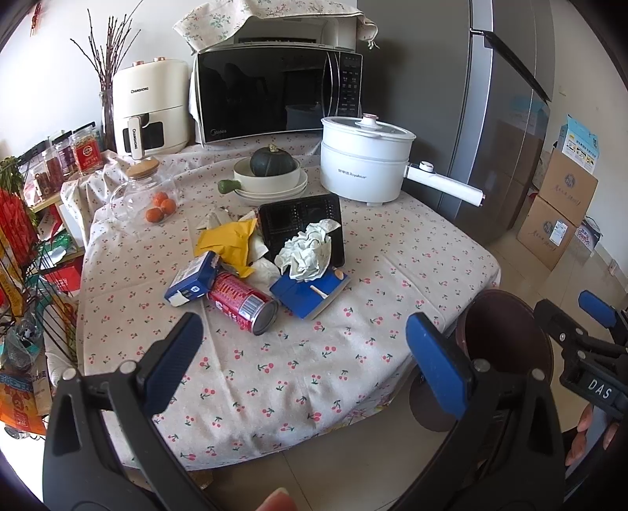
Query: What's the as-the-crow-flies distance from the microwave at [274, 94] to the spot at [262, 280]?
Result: 47.4 cm
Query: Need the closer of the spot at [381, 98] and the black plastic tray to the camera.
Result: the black plastic tray
